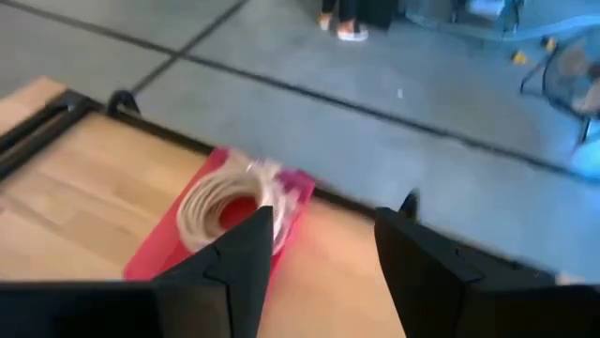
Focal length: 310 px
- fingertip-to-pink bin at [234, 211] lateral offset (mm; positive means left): 120
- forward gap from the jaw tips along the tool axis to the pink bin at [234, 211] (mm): 362
